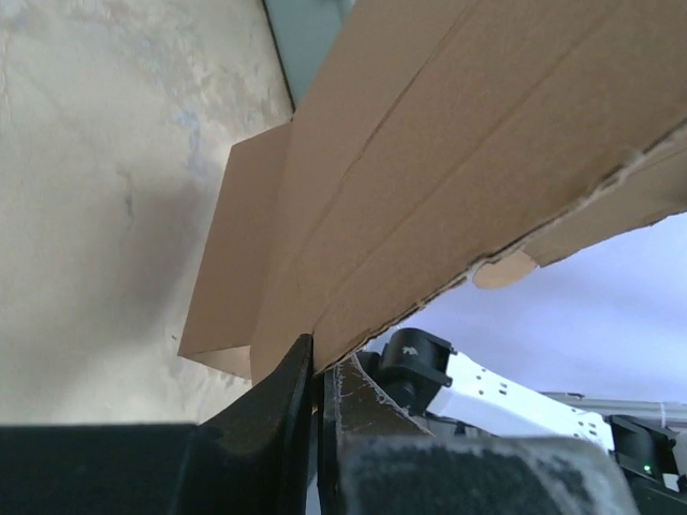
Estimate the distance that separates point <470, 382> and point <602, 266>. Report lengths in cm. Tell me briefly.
About 35.3cm, straight-line.
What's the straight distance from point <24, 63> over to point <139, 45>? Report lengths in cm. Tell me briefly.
I get 9.7cm.
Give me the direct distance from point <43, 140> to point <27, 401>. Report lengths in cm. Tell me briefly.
I get 15.3cm.
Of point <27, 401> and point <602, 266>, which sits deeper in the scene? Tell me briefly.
Point <602, 266>.
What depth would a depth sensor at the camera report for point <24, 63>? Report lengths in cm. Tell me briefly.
Depth: 27.0cm.
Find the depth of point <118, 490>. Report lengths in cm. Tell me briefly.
Close to 3.1cm.
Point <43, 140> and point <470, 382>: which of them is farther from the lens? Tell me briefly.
Point <470, 382> lies farther out.
